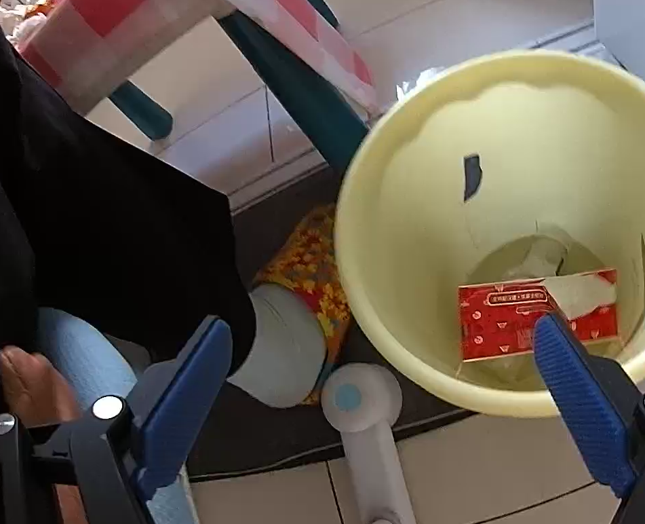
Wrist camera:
The point at (259, 32) is how far from the camera (inches)? Number only.

12.5

So how far away from us is the point at (393, 235) in this picture (inches)? Number only.

10.9

The point at (589, 297) and the point at (220, 495): which one is nearer to the camera?

point at (589, 297)

What depth does the camera see the point at (334, 117) at (inches)? Number only.

16.5

